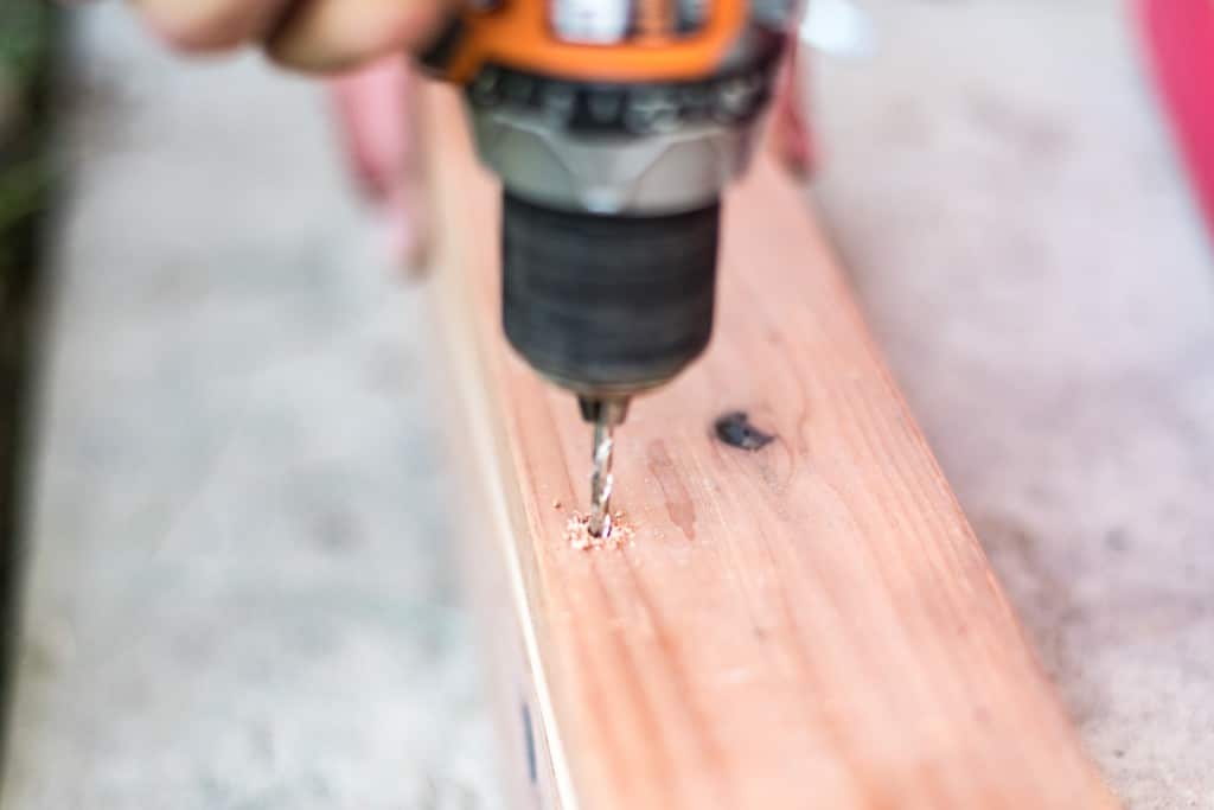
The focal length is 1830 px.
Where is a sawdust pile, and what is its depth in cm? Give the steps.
Location: (596, 543)
Edges: (564, 533), (636, 535)
Span in pixels = sqrt((636 - 564)^2 + (535 - 533)^2) = 72 px
Real span ≈ 1.5 cm
Depth = focal length * real span / span in pixels = 1830 * 1.5 / 72 = 38.1 cm
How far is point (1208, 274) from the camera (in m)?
0.547
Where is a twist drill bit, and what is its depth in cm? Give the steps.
Location: (601, 476)
Edges: (599, 537), (604, 408)
Span in pixels = sqrt((604 - 599)^2 + (537 - 408)^2) = 129 px
Real span ≈ 2.7 cm
Depth = focal length * real span / span in pixels = 1830 * 2.7 / 129 = 38.3 cm
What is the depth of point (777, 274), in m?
0.472
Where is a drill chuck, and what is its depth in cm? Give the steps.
Location: (607, 294)
Edges: (503, 285), (711, 301)
Span in pixels = sqrt((711 - 503)^2 + (301 - 285)^2) = 209 px
Real span ≈ 4.0 cm
Depth = focal length * real span / span in pixels = 1830 * 4.0 / 209 = 35.0 cm
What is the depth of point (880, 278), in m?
0.568
